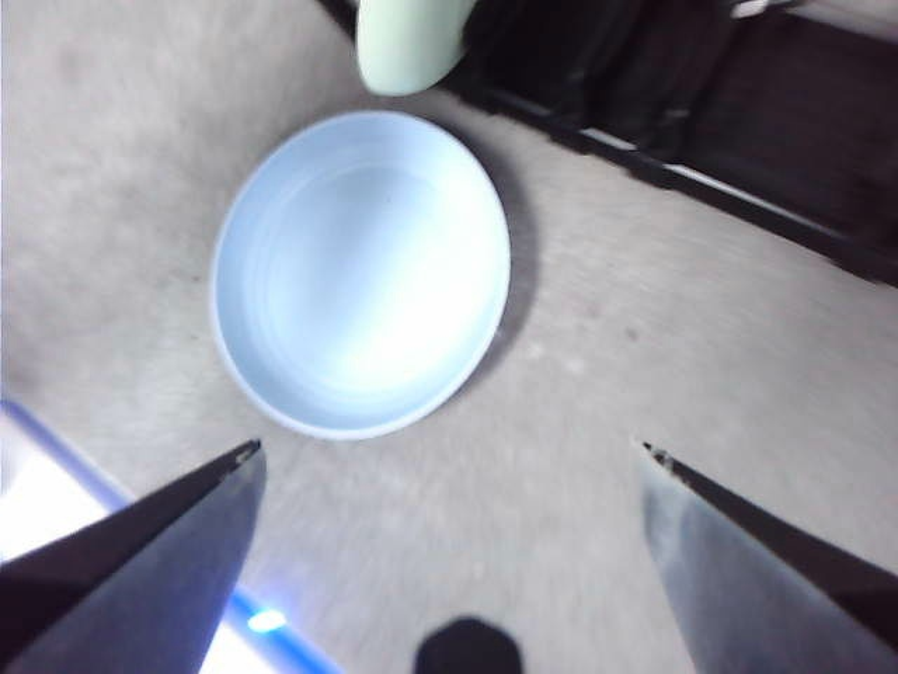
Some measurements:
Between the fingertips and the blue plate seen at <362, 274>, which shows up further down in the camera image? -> The fingertips are further down in the camera image.
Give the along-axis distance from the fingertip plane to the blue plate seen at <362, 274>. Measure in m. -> The blue plate seen at <362, 274> is 0.279 metres ahead.
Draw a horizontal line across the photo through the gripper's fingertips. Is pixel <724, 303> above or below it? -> Pixel <724, 303> appears above the gripper's fingertips in the photo.
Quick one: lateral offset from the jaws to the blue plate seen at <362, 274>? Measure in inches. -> 2.5 inches left to line up with the blue plate seen at <362, 274>.
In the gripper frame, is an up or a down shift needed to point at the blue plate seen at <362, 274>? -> For pointing at the blue plate seen at <362, 274>, the required vertical shift in the tool frame is down.
